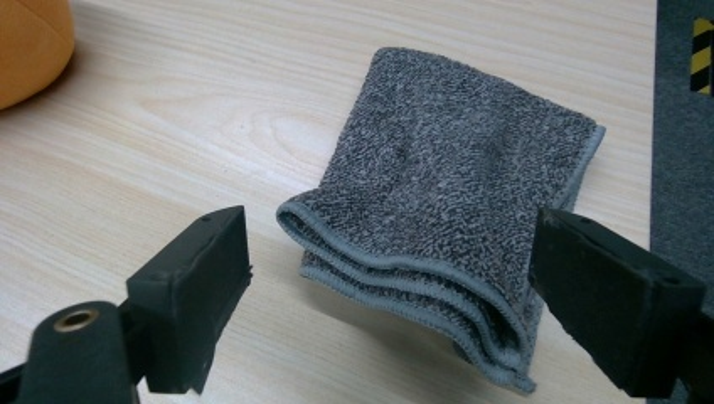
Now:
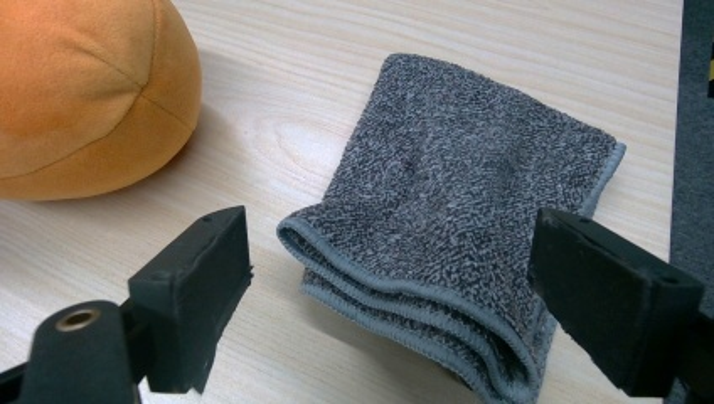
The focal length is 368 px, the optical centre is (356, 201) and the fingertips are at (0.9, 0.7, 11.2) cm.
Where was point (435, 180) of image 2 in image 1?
[426, 164]
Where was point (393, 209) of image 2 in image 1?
[386, 193]
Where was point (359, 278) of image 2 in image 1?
[356, 258]
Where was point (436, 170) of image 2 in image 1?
[427, 154]
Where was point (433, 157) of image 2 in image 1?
[423, 142]
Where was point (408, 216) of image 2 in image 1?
[401, 199]
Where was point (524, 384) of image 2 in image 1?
[516, 351]
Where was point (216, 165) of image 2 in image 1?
[213, 159]
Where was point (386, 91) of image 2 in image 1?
[376, 83]
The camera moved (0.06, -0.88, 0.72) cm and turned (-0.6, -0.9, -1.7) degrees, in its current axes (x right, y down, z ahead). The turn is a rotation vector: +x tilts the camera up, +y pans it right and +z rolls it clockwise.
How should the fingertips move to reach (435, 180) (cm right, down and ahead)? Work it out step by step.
Match in image 1: (426, 164)
Lens distortion: small
Without the rotation = (426, 164) rotated by (0.6, 0.9, 1.7) degrees = (433, 162)
Disparity in y = 162 - 180 = -18 px
Pixels from centre = 162 - 201 = -39 px
Depth = (focal length * move down - pixels from centre * move ahead) / disparity = (368 * (-0.88) - (-39) * 0.72) / (-18) = (-323.84 - (-28.08)) / (-18) = -295.76 / (-18) = 16.4 cm
Right of the camera = (x - centre x) * depth / focal length = (435 - 356) * 16.4 / 368 = 3.5 cm
Down from the camera = (y - centre y) * depth / focal length = (180 - 201) * 16.4 / 368 = -0.9 cm
From the fingertips = (right, down, depth) - fingertips = (3.5, -0.9, 16.4) - (0.9, 0.7, 11.2) = (2.6, -1.6, 5.2) cm
Between the fingers? no
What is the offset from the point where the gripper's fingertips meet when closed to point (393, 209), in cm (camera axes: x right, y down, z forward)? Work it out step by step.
Match in image 1: (386, 193)
Lens distortion: small
Without the rotation = (386, 193) rotated by (0.6, 0.9, 1.7) degrees = (392, 190)
Disparity in y = 190 - 209 = -19 px
Pixels from centre = 190 - 201 = -11 px
Depth = (focal length * move down - pixels from centre * move ahead) / disparity = (368 * (-0.88) - (-11) * 0.72) / (-19) = (-323.84 - (-7.92)) / (-19) = -315.92 / (-19) = 16.6 cm
Right of the camera = (x - centre x) * depth / focal length = (393 - 356) * 16.6 / 368 = 1.7 cm
Down from the camera = (y - centre y) * depth / focal length = (209 - 201) * 16.6 / 368 = 0.4 cm
From the fingertips = (right, down, depth) - fingertips = (1.7, 0.4, 16.6) - (0.9, 0.7, 11.2) = (0.8, -0.3, 5.4) cm
Between the fingers? no
